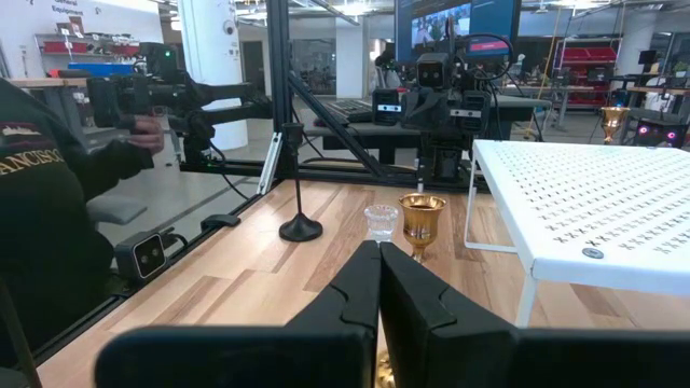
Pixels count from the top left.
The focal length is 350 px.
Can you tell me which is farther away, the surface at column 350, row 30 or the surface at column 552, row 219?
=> surface at column 350, row 30
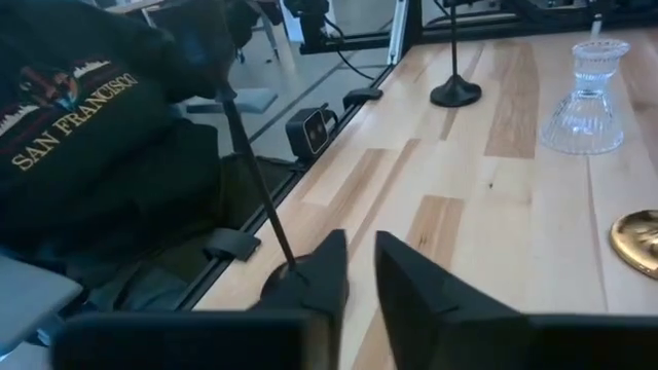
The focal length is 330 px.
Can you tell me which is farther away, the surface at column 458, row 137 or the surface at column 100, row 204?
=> surface at column 100, row 204
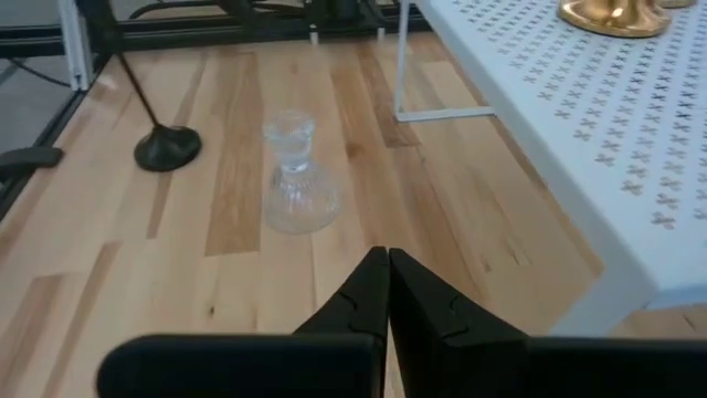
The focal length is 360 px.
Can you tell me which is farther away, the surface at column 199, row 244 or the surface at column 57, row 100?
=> surface at column 57, row 100
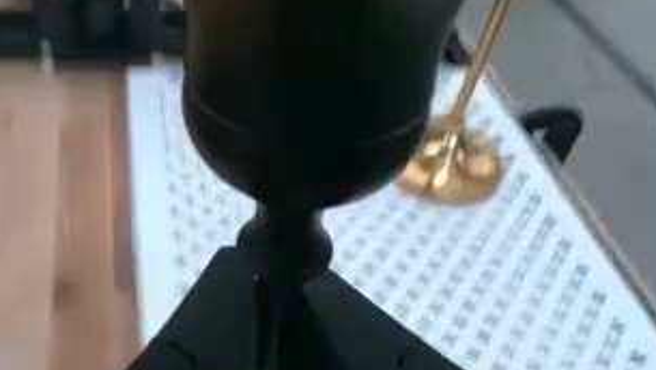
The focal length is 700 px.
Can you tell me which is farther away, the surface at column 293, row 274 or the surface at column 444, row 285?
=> surface at column 444, row 285
